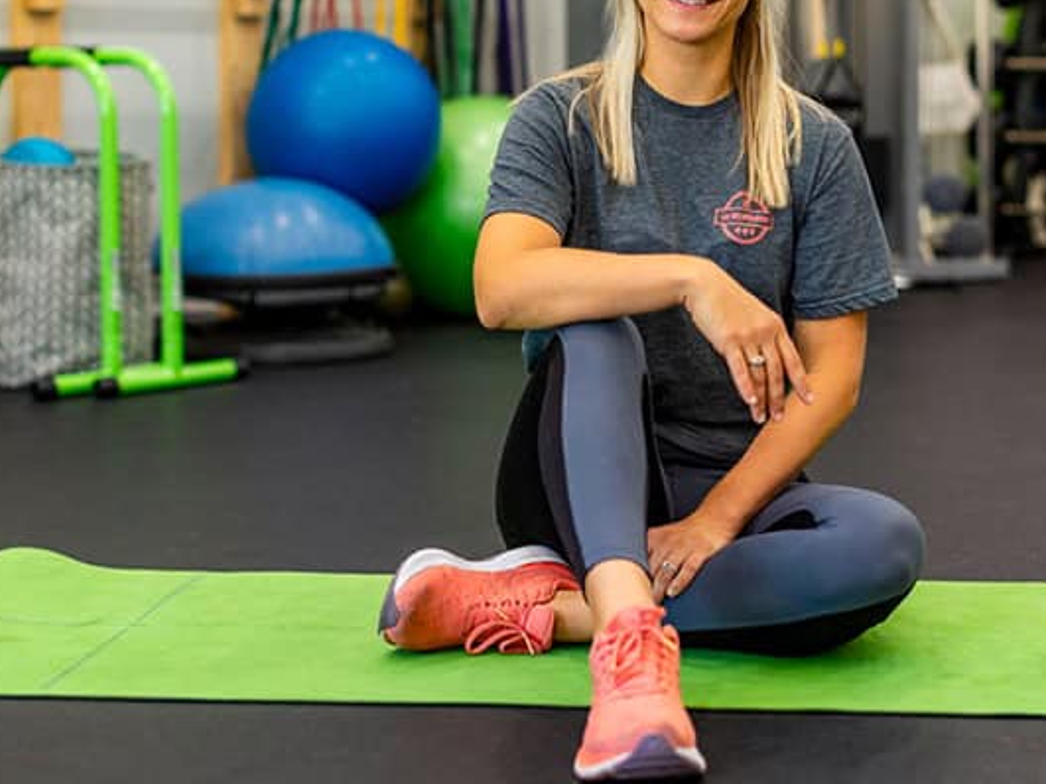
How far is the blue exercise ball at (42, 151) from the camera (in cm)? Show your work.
Edge pixels: (2, 152), (74, 157)
True span ~ 15.5 cm
Apparent span = sqrt((74 - 2)**2 + (157 - 152)**2) = 72 px
Focal length ~ 1950 px
Distance from the camera = focal length * true span / apparent span = 1950 * 15.5 / 72 = 419.8 cm
